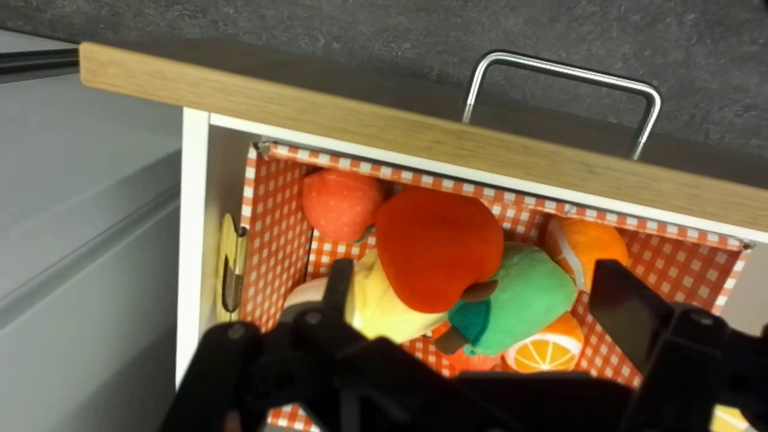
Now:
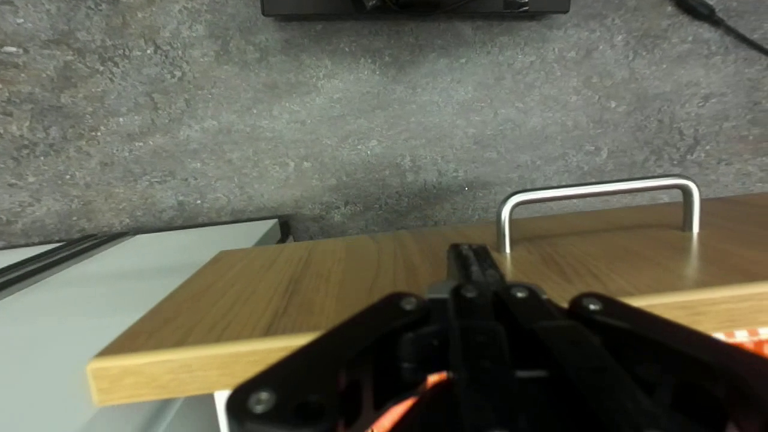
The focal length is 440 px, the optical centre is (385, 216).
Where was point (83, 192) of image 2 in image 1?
[114, 2]
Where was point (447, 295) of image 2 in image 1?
on the gripper
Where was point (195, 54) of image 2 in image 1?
out of view
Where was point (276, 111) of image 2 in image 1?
out of view
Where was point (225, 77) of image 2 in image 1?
out of view
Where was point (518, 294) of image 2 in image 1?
on the gripper
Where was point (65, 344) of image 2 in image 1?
[70, 136]
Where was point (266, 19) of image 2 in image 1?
out of view
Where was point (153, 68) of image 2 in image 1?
out of view
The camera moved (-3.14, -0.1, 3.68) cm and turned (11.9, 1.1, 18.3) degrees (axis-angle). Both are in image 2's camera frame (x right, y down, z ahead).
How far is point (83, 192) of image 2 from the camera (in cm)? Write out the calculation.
In image 1: (114, 2)
Lens distortion: small
Corrected for the turn = (114, 2) rotated by (-11.9, -1.1, -18.3) degrees = (80, 193)
Shift in x = 80 - 83 = -3 px, too small to triangulate
Depth: about 100.3 cm
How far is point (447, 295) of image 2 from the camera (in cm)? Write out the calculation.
In image 1: it moves with the camera, so can't triangulate
Depth: about 13.4 cm
